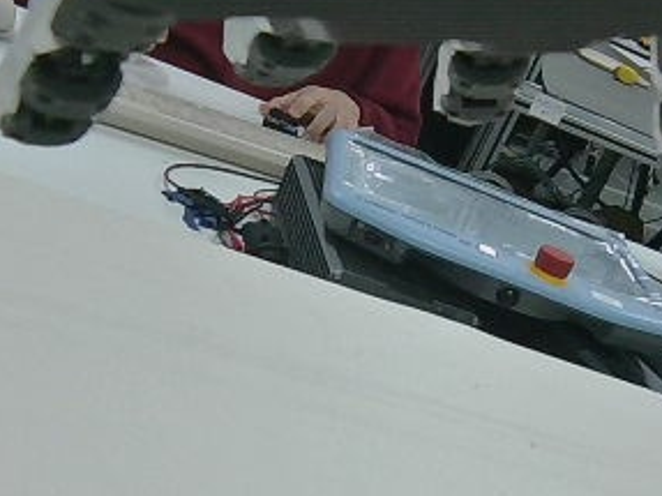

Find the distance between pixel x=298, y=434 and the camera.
about 18.8in
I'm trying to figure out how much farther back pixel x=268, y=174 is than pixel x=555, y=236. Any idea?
about 6.1in
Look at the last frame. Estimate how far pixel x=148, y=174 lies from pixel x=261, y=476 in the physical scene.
about 20.8in
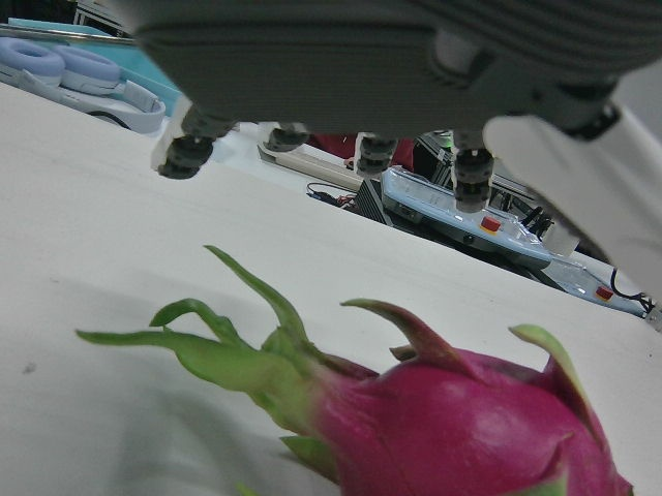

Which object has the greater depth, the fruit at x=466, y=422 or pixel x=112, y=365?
pixel x=112, y=365
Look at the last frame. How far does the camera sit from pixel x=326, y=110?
about 3.8in
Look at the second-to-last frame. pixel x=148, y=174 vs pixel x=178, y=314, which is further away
pixel x=148, y=174
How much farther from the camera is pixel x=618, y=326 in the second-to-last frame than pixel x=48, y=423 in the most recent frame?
22.9in
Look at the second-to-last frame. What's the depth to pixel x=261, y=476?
about 17.3in
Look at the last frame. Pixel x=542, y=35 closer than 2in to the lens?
no
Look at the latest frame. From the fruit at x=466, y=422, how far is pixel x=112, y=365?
about 6.9in
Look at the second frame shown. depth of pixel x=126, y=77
about 28.5in
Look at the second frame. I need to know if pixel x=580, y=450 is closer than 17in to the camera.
yes
